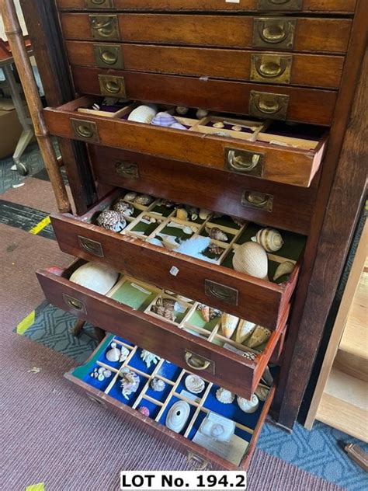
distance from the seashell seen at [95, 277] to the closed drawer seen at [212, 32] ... 0.69 m.
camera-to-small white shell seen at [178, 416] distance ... 1.59 m.
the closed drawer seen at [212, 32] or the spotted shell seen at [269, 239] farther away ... The spotted shell.
